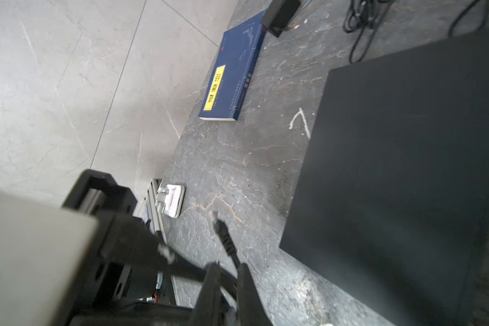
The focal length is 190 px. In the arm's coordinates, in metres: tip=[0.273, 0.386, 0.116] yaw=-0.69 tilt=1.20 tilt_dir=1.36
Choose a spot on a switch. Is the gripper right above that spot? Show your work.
Switch: pixel (406, 172)
Spot straight below the gripper: (228, 272)
Gap right in the image ≈ 0.076 m
Gap up in the image ≈ 0.048 m
Image right, in the arm's axes = (cos(yaw), sin(yaw)) = (cos(-0.69), sin(-0.69)) = (0.771, -0.637)
Image up, in the arm's axes = (-sin(yaw), cos(yaw)) = (0.637, 0.771)
Move = gap right · image right + gap up · image up = 0.076 · (0.771, -0.637) + 0.048 · (0.637, 0.771) = (0.089, -0.011) m
New position = tip + move = (0.273, 0.386) + (0.089, -0.011) = (0.362, 0.375) m
Length of the move = √(0.089² + (-0.011)²) = 0.090 m
Lined up (within 0.02 m)? 0.090 ≥ 0.02, so no
